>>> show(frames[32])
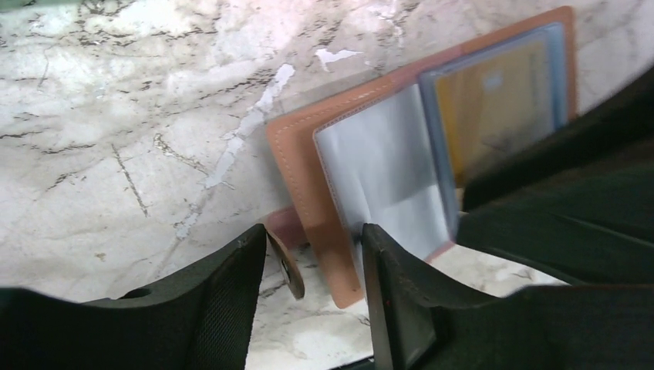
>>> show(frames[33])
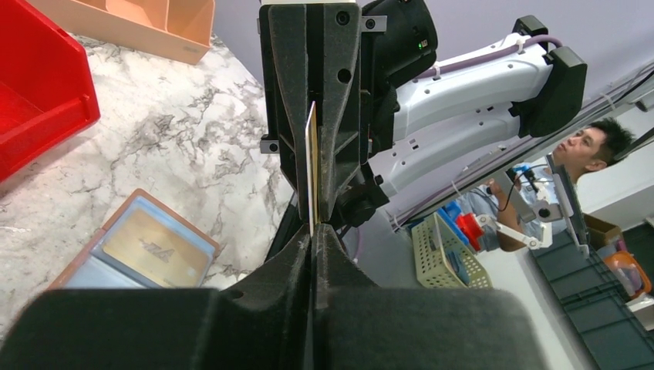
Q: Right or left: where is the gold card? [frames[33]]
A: left
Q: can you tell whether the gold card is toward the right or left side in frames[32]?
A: right
